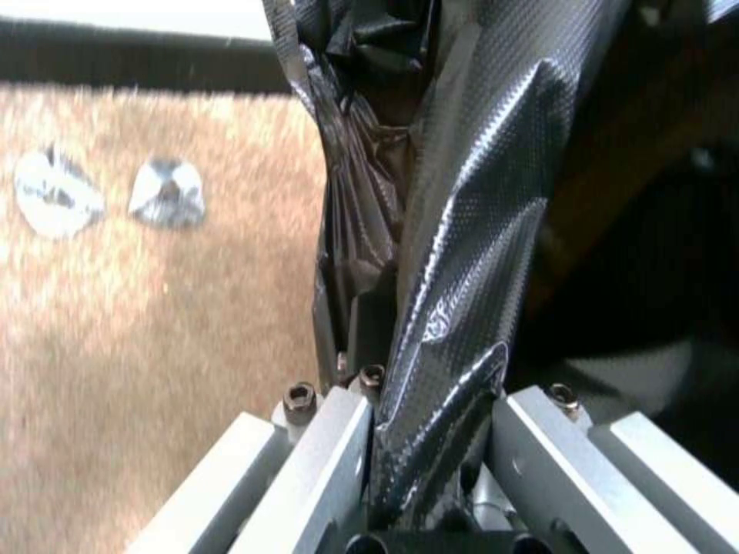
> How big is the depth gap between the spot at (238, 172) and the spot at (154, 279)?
2.2 inches
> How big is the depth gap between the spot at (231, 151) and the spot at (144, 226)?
2.0 inches
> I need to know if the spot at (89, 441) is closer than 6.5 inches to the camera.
no
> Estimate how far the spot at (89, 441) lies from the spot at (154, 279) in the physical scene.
3.9 inches
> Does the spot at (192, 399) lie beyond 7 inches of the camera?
yes
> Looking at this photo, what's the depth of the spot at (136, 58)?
12.8 inches
